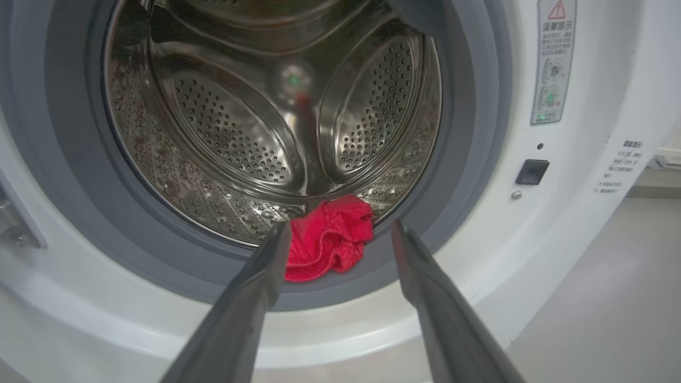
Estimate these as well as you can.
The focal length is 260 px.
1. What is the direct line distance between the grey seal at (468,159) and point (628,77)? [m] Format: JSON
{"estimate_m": 0.109}
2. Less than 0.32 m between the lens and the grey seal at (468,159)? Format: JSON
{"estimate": true}
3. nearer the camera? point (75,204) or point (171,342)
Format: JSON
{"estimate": "point (75,204)"}
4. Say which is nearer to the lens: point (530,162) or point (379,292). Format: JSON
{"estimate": "point (530,162)"}
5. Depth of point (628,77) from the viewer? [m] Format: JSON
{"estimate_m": 0.156}
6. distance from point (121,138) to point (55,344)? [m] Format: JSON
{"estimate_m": 0.204}
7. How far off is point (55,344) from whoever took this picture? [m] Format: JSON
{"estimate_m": 0.225}
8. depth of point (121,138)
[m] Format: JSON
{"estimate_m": 0.220}
